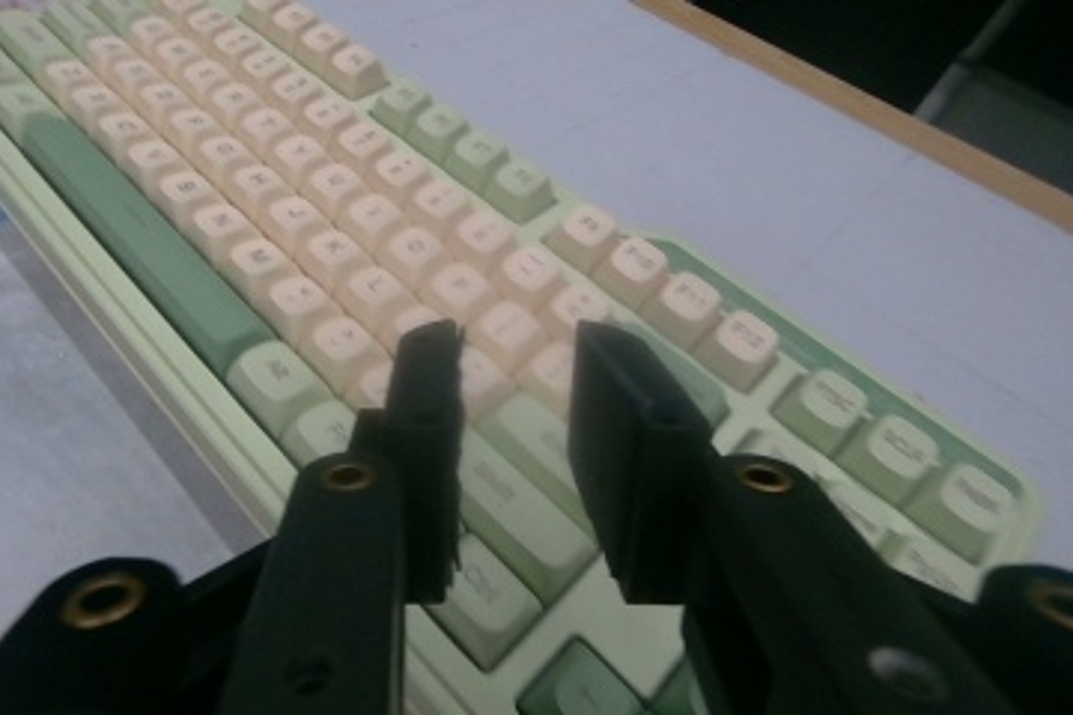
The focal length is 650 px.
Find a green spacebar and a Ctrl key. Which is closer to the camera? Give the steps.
Green spacebar: pixel (183, 284), depth: about 17.2 cm
Ctrl key: pixel (490, 609), depth: about 13.0 cm
Compare the depths: 13.0 < 17.2
Closer: Ctrl key
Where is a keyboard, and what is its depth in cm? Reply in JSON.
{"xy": [266, 201], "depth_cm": 19.8}
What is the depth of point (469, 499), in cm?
14.5
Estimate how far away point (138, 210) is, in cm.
18.7
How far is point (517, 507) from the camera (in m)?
0.144
